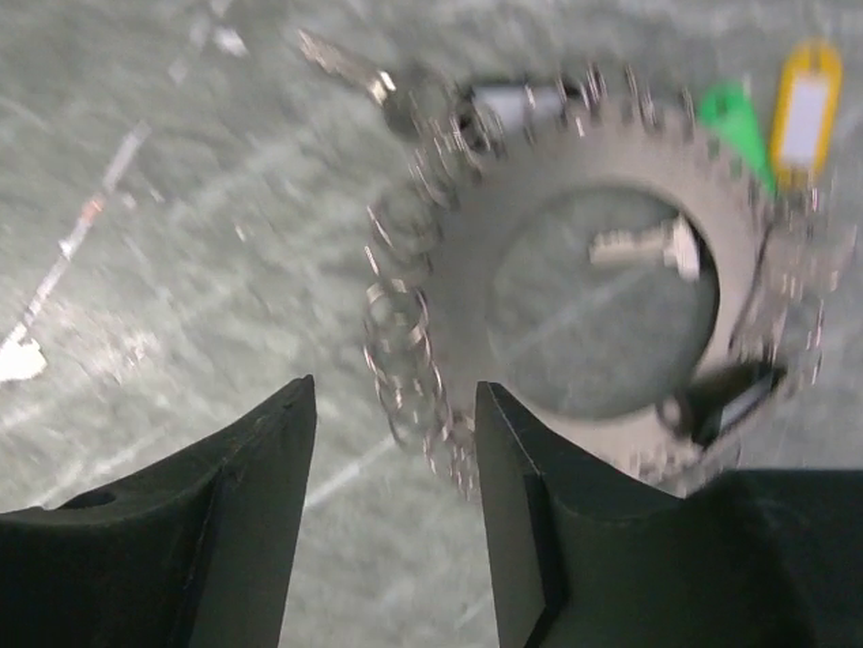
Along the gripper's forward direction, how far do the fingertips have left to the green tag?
108 mm.
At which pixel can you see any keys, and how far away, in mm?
645,248, 214 mm
